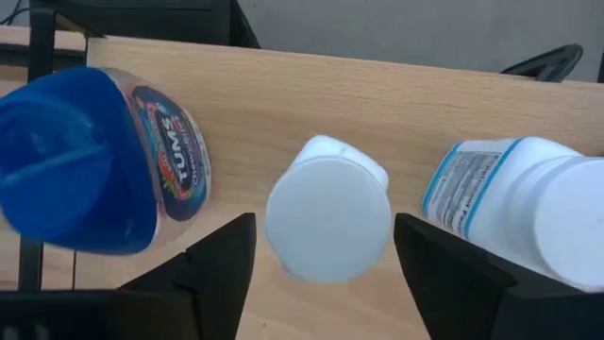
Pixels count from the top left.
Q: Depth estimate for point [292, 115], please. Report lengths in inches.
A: approx. 7.0in
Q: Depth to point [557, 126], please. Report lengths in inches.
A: approx. 6.8in
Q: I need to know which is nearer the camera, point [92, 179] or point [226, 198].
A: point [92, 179]
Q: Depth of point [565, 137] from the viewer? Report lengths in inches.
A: approx. 6.8in
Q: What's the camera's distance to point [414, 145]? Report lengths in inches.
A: approx. 6.9in
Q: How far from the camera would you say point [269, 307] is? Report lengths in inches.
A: approx. 7.2in
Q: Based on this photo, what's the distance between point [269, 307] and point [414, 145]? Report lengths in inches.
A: approx. 5.0in
